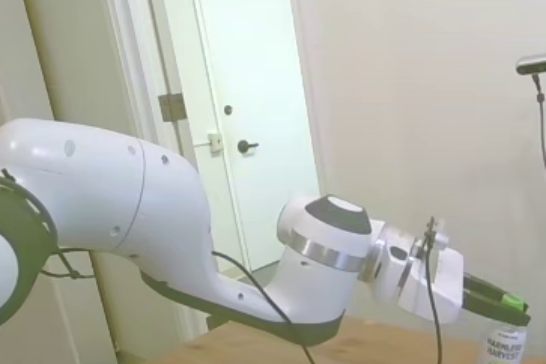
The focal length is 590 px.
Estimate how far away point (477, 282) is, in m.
0.816
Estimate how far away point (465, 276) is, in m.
0.821
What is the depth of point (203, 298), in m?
0.617
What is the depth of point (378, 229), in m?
0.780
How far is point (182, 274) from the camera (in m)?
0.585
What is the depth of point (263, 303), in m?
0.670
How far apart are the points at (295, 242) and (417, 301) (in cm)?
16.2
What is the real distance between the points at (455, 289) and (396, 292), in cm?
7.3
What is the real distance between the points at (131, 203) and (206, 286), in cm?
12.4
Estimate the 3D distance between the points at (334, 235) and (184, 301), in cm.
17.9
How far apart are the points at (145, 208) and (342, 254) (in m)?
0.236
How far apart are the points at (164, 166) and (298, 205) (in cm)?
25.1
